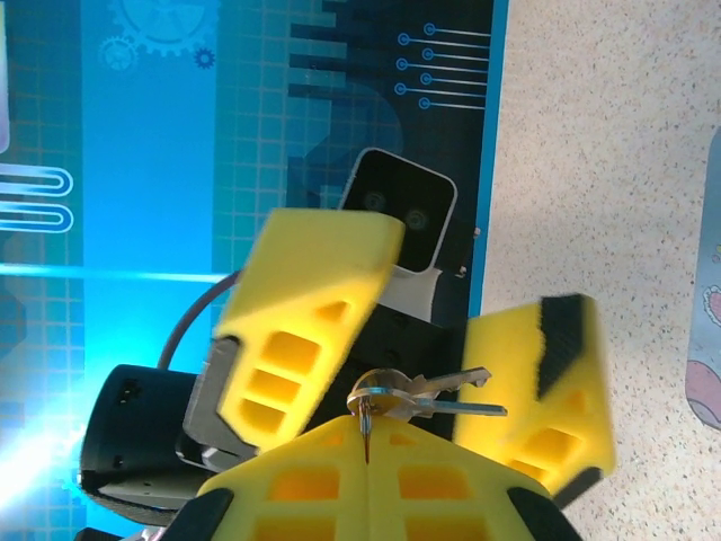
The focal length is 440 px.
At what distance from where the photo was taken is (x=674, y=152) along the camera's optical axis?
0.987 ft

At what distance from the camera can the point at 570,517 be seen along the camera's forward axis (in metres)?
0.39

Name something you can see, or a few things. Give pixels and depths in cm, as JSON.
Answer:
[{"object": "key", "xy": [426, 404], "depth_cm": 8.6}]

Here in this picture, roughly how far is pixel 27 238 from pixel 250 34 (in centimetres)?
45.1

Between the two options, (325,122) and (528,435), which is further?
(325,122)

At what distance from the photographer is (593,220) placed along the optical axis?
38.9cm

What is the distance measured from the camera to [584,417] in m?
0.09

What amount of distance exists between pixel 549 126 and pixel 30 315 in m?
0.77

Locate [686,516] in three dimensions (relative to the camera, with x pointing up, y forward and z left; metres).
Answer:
(-0.152, 0.275, -0.204)

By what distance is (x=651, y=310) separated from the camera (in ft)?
1.03

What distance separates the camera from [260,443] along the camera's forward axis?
0.354 ft

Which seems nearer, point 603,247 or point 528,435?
point 528,435

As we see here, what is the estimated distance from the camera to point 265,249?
0.09 metres

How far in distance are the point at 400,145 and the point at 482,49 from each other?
196 mm

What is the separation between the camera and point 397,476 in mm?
68

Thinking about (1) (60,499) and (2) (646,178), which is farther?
(1) (60,499)

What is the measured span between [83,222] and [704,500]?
770 millimetres

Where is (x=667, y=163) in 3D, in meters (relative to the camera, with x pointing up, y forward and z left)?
(0.078, 0.306, -0.214)
